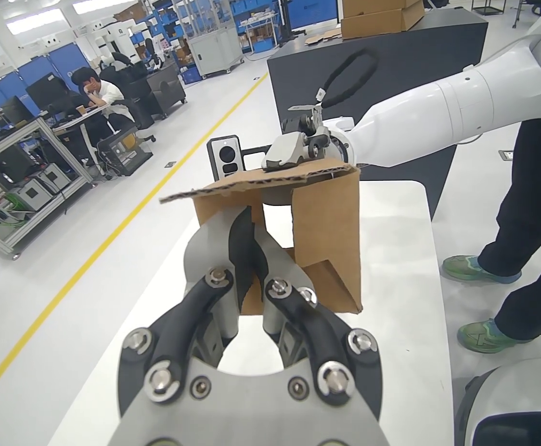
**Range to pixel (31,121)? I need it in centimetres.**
197 cm

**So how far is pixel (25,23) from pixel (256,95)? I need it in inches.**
204 in

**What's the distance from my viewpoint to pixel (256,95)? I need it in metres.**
3.42 m

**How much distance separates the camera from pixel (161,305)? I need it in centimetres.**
49 cm

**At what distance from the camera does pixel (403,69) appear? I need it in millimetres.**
792 mm

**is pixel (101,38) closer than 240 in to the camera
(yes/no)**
Yes

